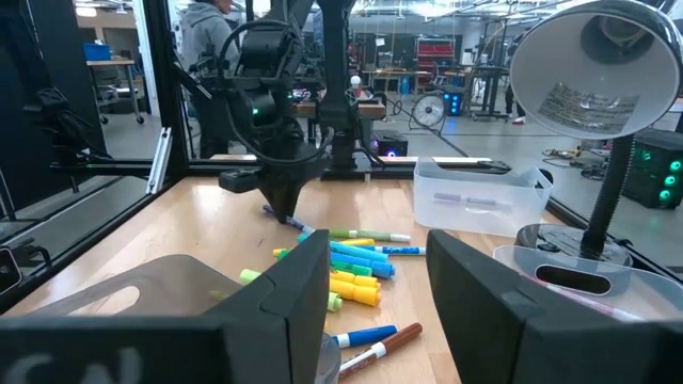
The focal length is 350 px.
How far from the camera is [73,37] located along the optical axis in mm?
2446

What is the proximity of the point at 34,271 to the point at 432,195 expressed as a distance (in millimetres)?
561

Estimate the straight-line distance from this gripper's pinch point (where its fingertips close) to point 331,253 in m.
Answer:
0.349

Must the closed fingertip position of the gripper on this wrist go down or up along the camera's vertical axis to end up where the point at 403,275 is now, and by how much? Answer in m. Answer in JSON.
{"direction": "down", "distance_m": 0.085}

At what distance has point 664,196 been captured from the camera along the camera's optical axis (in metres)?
2.990

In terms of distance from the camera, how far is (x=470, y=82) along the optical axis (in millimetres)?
4279

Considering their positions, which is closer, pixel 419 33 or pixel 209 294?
pixel 209 294

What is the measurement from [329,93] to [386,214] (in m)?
0.256

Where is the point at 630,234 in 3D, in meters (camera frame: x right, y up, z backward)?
(2.202, -0.312, -2.619)

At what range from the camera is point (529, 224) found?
0.545 m

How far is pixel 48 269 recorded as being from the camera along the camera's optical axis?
1.474 feet

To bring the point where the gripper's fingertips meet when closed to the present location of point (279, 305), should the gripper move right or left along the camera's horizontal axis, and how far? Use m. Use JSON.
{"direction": "left", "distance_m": 0.022}

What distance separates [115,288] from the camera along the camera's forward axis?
28.9cm

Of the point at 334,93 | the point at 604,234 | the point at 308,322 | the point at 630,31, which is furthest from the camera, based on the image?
the point at 334,93

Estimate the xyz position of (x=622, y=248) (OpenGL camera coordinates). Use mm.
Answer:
(372, -73, -455)

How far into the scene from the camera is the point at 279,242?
52.9 centimetres

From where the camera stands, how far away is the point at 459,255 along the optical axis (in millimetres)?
84

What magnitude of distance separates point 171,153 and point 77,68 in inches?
94.04

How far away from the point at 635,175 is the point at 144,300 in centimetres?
406.9

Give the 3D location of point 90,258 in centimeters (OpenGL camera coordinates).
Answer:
(-35.7, -9.3, -48.9)

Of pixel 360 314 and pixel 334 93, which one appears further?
pixel 334 93

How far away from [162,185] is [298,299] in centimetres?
82.6

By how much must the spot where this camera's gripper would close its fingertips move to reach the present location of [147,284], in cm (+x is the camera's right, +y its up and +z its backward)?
(-18.6, -6.4, -20.4)

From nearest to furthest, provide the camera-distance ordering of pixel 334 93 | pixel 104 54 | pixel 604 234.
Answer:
1. pixel 604 234
2. pixel 334 93
3. pixel 104 54

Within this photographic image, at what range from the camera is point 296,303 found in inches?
2.58

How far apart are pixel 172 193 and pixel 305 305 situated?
74.7 cm

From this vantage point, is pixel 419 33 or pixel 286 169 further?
pixel 419 33
